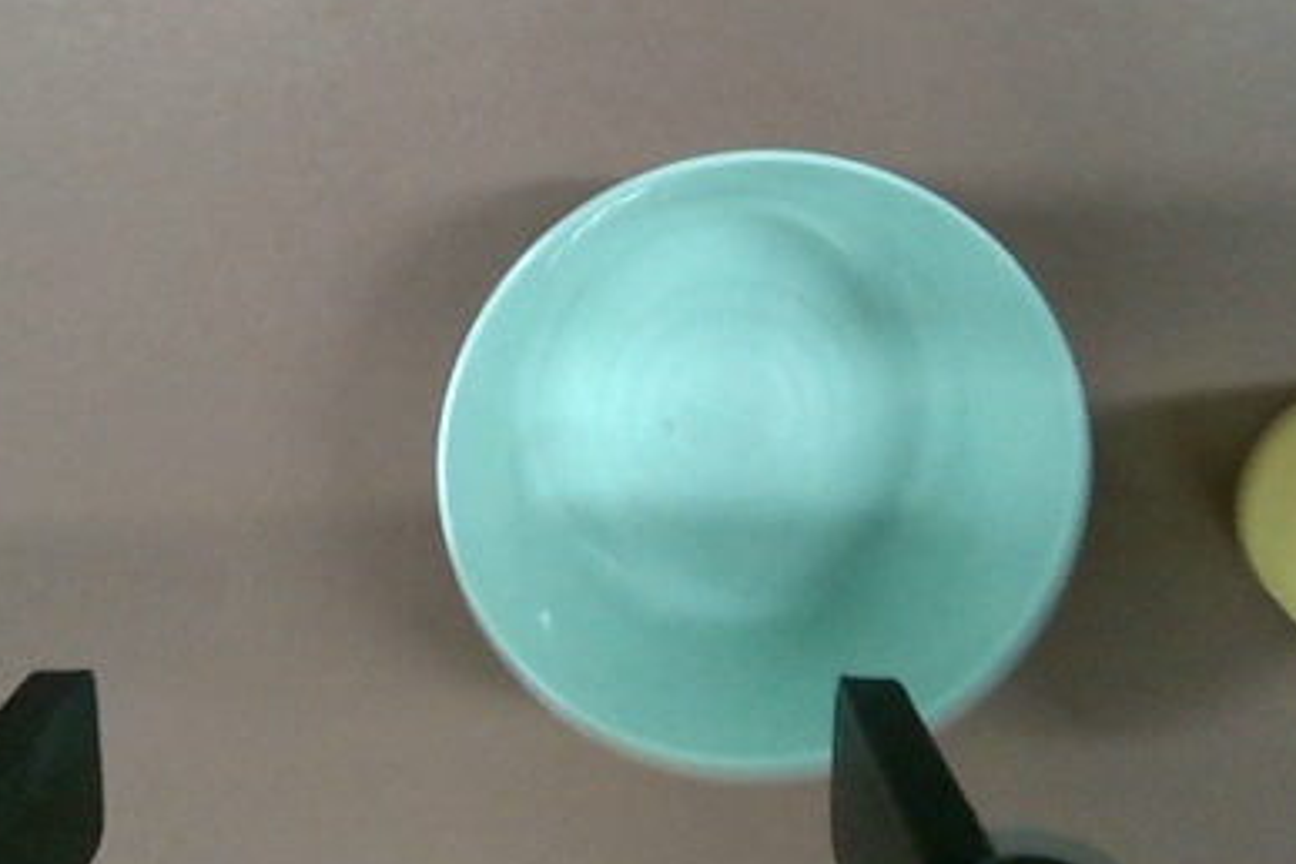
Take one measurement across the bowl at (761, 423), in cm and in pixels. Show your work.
Actual size ≈ 12.1 cm
Edge pixels: (464, 585), (1063, 335)
Size in the image = √((1063 − 464)² + (585 − 335)²) = 649 px
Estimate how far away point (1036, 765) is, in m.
0.30
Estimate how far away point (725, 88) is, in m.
0.27
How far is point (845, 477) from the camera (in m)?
0.29
